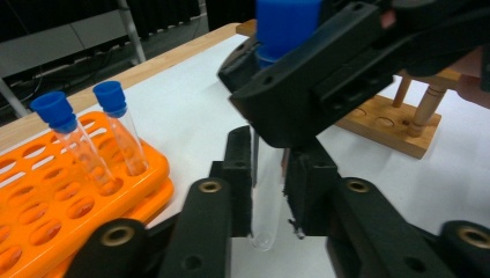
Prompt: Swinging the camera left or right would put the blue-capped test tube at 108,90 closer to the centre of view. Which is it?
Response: left

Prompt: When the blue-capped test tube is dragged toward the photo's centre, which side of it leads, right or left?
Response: right

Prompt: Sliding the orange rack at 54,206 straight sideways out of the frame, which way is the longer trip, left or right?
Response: right

